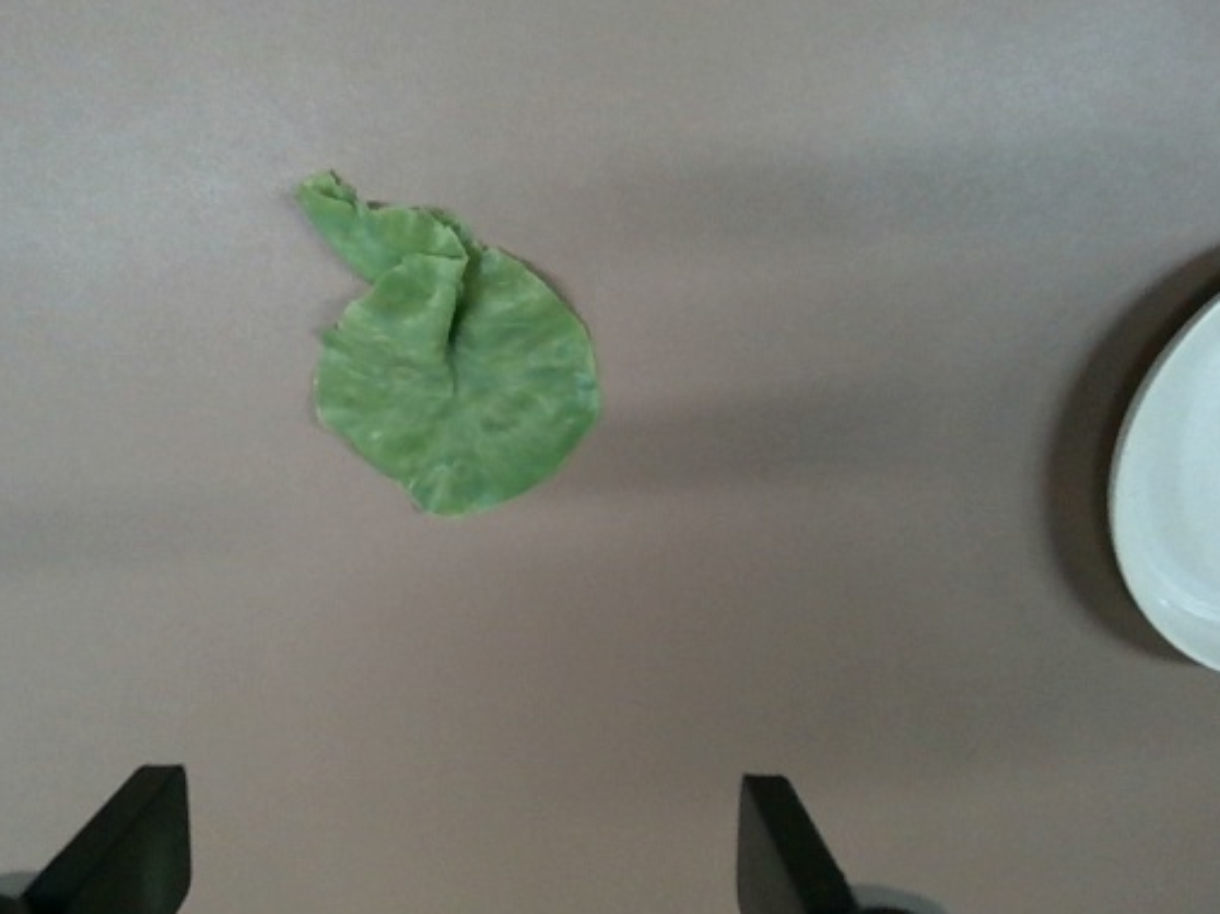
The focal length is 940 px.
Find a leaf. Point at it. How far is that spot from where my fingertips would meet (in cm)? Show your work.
Where the fingertips would meet: pixel (467, 819), depth ≈ 16.4 cm
Leaf: pixel (456, 377), depth ≈ 37.7 cm
Ahead = object depth − fingertip depth = 37.7 − 16.4 = 21.3 cm
Right of the fingertips ≈ -1.7 cm
Down from the fingertips ≈ -9.8 cm
Total distance = √(ahead² + right² + down²) = √(21.3² + (-1.7)² + (-9.8)²) = 23.5 cm
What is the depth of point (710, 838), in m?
0.445
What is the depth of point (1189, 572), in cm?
40.3
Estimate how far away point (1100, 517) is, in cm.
40.6
